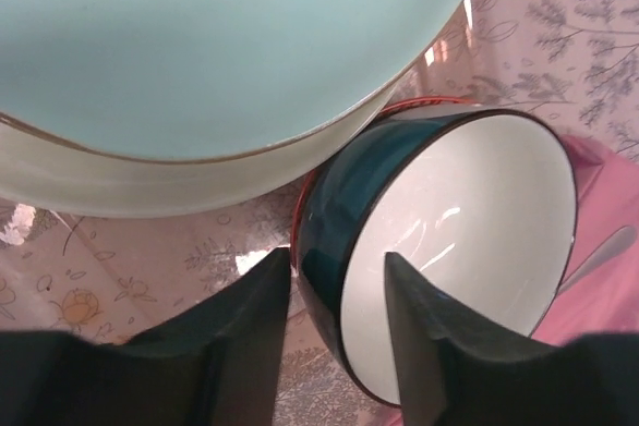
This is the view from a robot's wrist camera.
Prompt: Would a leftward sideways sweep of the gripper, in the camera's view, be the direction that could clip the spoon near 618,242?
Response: No

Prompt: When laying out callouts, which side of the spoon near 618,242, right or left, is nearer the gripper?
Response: Left

